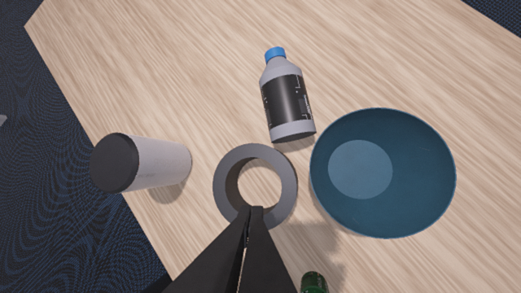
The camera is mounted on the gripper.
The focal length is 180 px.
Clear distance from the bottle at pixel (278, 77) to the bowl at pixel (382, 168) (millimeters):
14
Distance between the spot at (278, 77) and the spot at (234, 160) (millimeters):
120
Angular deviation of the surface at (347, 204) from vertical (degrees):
26
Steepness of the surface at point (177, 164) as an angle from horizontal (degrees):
90
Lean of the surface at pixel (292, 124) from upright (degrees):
84
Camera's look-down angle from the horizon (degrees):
75
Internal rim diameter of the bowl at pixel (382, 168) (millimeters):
130
